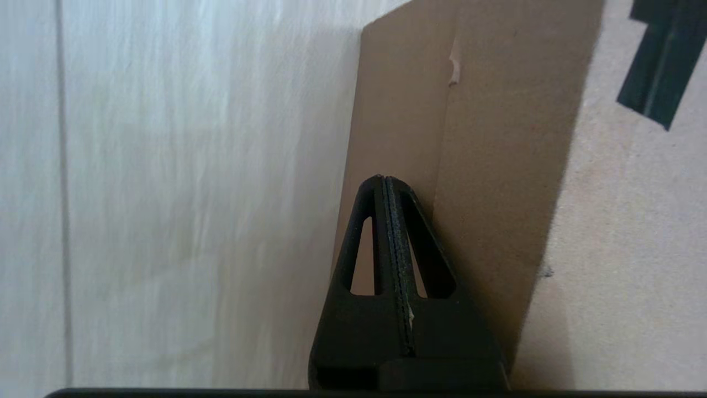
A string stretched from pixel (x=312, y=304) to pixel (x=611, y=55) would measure 7 inches.
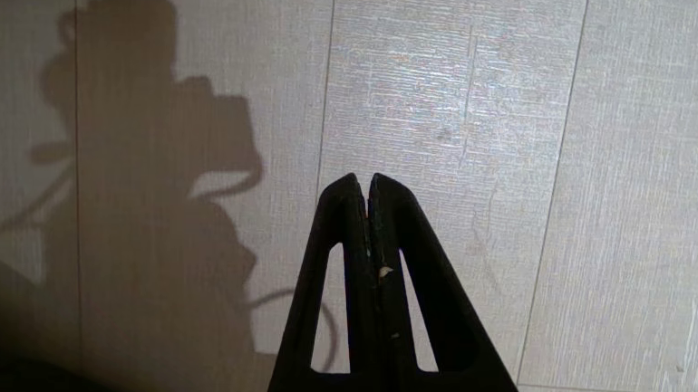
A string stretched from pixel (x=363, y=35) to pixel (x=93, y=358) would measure 16 inches.
